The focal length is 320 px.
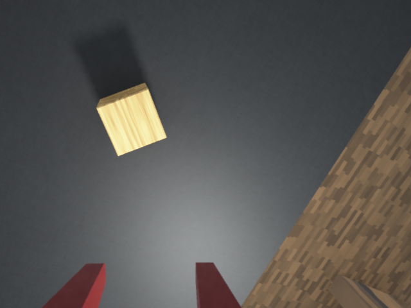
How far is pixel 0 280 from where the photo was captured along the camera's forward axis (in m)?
0.379

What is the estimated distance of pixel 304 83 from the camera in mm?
391

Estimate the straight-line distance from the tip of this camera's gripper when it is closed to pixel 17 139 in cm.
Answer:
29.8

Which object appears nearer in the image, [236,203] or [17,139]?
[17,139]

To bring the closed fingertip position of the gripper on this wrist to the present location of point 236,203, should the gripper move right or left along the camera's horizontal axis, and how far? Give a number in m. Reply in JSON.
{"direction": "right", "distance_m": 0.058}

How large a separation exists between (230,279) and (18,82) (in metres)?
0.364

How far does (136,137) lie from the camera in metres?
0.311

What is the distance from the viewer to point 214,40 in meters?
0.350

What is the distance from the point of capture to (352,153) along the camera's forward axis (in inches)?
48.82

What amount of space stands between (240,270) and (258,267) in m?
0.027

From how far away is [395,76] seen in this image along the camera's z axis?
1177mm

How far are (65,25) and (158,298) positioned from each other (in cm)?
35.7

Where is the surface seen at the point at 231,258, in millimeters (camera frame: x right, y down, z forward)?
(35, 143, 447)

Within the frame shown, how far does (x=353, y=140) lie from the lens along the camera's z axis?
1.222 meters

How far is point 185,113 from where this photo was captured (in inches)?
14.49

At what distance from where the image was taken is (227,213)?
423 millimetres

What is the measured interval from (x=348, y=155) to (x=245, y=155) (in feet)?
3.166

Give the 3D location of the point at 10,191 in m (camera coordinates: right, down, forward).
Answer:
(-0.218, 0.042, 0.349)

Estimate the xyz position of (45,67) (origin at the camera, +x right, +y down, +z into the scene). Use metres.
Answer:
(-0.162, -0.088, 0.319)

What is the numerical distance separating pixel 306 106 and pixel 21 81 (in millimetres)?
320

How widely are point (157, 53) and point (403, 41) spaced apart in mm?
297
